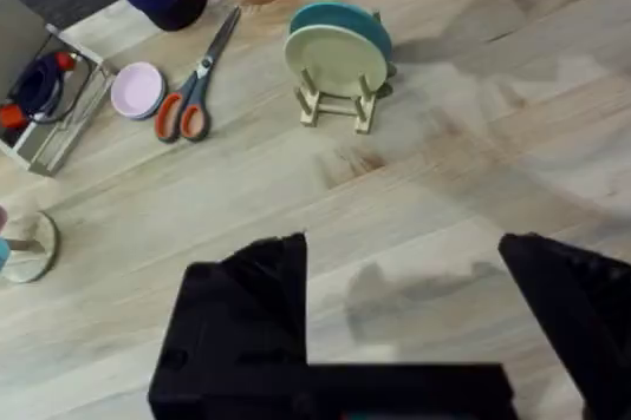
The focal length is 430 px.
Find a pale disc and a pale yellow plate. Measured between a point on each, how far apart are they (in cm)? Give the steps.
Pale disc: pixel (30, 262), depth ≈ 59.5 cm
Pale yellow plate: pixel (326, 48), depth ≈ 45.4 cm
Offset across the image ≈ 47.1 cm
Depth offset = 59.5 - 45.4 = 14.1 cm
Total distance = √(offset across the image² + depth offset²) = √(47.1² + 14.1²) = 49.2 cm
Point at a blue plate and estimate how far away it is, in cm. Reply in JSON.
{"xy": [334, 13], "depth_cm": 42.1}
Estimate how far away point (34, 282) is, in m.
0.598
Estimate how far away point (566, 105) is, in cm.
46.2
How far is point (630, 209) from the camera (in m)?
0.427
